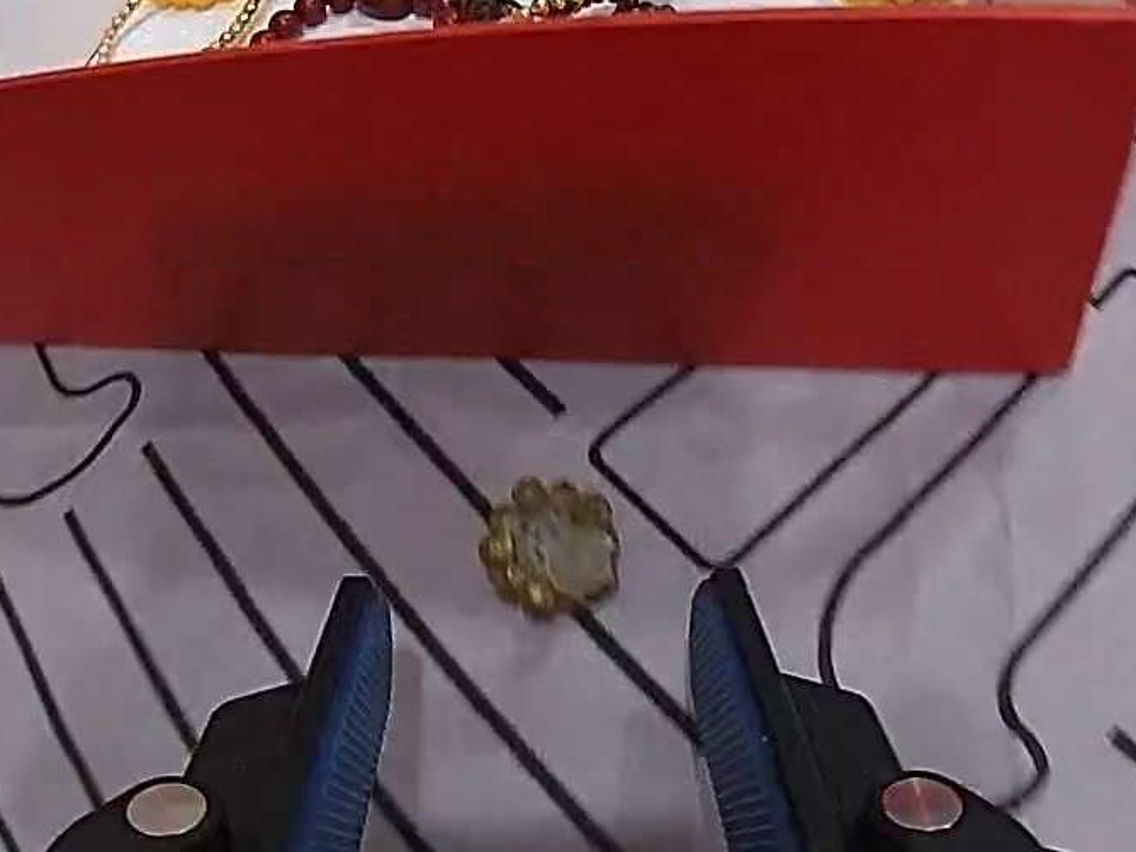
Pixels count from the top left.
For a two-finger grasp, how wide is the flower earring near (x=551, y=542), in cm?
1.9 cm.
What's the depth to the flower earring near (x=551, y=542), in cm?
14.1 cm.
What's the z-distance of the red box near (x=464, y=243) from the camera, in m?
0.145 m.
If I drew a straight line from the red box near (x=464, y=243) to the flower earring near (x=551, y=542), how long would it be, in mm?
43 mm.
